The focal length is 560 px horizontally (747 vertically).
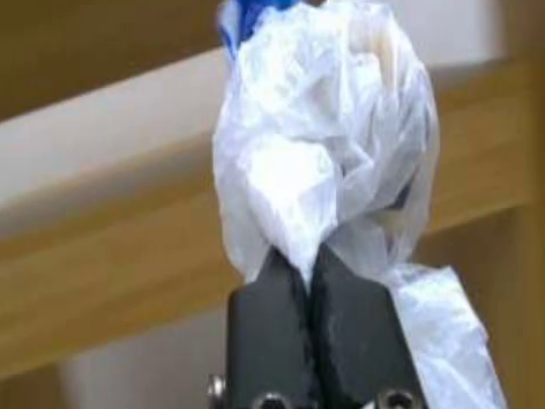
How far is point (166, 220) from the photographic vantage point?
450mm

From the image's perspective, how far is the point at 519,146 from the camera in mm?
487

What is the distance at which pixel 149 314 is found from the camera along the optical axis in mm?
456

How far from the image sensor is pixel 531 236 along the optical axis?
496 mm

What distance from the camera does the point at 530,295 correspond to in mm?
504

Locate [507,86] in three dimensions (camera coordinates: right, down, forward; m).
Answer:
(0.194, -0.073, 0.480)

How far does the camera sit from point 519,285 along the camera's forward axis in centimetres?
51.2

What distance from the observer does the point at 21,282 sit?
436 mm

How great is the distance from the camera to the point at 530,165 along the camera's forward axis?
0.491 m

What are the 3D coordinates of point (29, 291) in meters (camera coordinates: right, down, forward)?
(-0.196, 0.052, 0.438)

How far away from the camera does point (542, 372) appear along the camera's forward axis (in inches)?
20.15

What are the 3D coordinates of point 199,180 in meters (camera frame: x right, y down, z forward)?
(-0.060, -0.014, 0.451)
